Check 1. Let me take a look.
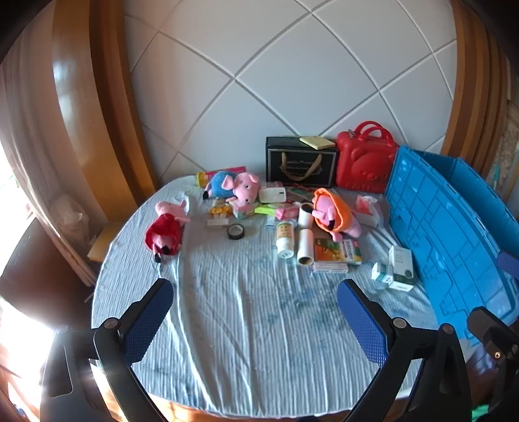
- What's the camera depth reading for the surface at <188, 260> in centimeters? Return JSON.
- {"answer_cm": 58.2}
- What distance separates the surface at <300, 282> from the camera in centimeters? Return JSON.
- {"answer_cm": 51.7}
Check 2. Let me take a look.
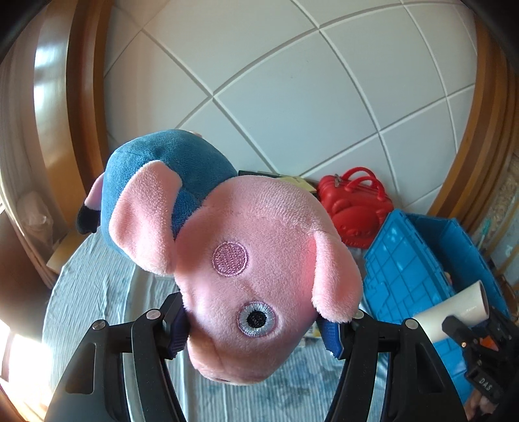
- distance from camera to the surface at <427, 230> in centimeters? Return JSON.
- {"answer_cm": 46.0}
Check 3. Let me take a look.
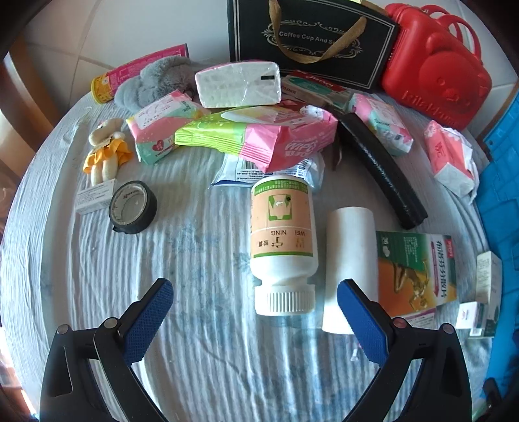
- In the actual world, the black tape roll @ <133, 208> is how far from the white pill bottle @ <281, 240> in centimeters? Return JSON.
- {"answer_cm": 16.4}
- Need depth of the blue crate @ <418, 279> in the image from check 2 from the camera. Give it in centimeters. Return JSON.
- {"answer_cm": 32.5}
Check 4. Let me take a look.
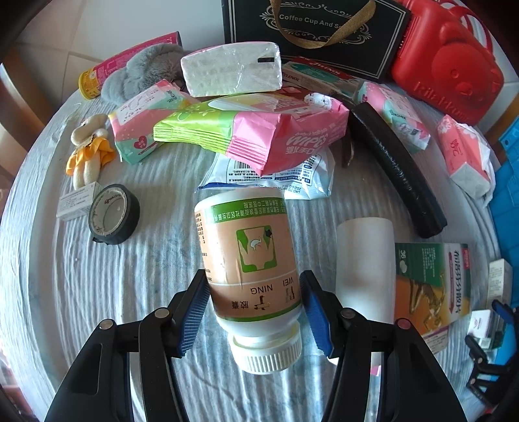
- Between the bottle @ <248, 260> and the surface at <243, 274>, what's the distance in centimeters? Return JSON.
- {"answer_cm": 0.7}
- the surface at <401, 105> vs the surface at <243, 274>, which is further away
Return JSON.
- {"answer": "surface at <401, 105>"}
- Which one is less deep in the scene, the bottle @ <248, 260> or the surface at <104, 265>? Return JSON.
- {"answer": "bottle @ <248, 260>"}
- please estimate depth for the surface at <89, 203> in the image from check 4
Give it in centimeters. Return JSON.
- {"answer_cm": 15.3}
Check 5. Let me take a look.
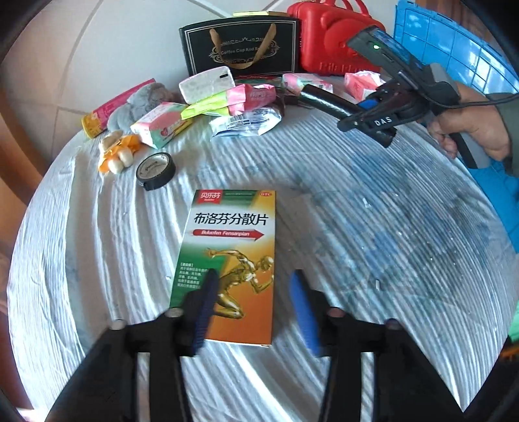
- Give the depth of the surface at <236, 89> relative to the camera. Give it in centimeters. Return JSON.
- {"answer_cm": 21.1}
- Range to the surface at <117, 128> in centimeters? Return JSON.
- {"answer_cm": 31.8}
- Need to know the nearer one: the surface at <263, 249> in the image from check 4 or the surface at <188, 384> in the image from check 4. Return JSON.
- {"answer": "surface at <263, 249> in the image from check 4"}
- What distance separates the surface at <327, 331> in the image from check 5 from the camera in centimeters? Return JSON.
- {"answer_cm": 6.7}
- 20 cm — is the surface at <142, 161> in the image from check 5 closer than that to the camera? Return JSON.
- {"answer": false}
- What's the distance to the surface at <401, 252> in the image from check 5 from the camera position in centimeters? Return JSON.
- {"answer_cm": 18.0}
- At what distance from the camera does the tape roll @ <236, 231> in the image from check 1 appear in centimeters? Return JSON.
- {"answer_cm": 65.3}
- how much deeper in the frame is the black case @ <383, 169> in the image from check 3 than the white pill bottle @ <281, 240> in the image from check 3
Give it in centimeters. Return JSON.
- {"answer_cm": 4.7}
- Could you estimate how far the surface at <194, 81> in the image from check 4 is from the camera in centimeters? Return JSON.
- {"answer_cm": 14.9}
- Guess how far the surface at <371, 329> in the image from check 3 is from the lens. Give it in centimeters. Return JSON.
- {"answer_cm": 6.5}
